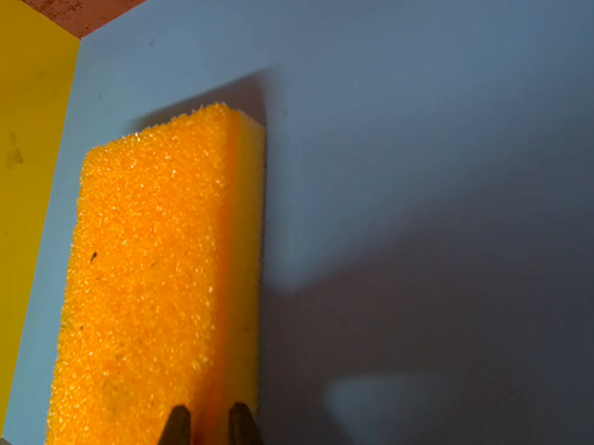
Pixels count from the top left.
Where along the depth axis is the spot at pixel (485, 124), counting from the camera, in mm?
100

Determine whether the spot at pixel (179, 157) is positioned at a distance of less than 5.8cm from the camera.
No.

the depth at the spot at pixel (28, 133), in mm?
175

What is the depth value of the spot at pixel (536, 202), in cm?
9.3

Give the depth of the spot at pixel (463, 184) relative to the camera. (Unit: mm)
100

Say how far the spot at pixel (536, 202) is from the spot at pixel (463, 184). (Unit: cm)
1.3

